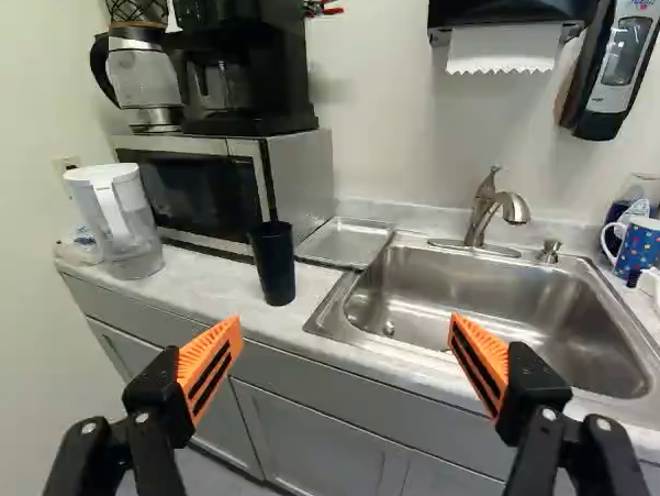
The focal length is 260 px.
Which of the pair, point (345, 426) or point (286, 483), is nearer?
point (345, 426)

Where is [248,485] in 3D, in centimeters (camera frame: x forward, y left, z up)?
(95.8, 31.1, -91.0)

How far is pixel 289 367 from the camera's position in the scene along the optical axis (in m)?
0.528

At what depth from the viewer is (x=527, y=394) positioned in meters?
0.101

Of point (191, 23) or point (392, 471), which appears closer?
point (392, 471)

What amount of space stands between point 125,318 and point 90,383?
0.410 metres

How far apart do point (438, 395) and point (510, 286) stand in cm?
49.4

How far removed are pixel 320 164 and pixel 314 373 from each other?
23.45 inches

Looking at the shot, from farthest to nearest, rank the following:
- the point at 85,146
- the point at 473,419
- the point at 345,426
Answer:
the point at 85,146
the point at 345,426
the point at 473,419

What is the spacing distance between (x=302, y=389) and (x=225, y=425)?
46.7 centimetres

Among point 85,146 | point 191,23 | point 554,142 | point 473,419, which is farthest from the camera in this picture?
point 85,146

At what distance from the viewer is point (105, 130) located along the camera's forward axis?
0.859 metres

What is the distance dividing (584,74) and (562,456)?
2.729 feet

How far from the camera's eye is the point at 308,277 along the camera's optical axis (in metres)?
0.671

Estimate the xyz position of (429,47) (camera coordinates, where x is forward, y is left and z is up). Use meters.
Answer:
(0.721, -0.273, 0.544)

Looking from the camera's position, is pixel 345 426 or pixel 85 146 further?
pixel 85 146

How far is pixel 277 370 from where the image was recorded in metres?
0.548

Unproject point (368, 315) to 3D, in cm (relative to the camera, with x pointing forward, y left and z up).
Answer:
(73.9, -11.2, -19.5)

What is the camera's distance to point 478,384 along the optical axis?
13.3 centimetres

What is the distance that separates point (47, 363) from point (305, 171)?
97.9cm

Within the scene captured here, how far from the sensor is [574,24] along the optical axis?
47.4cm

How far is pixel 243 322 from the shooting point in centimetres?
54.1

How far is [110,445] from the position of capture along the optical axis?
10.0 cm
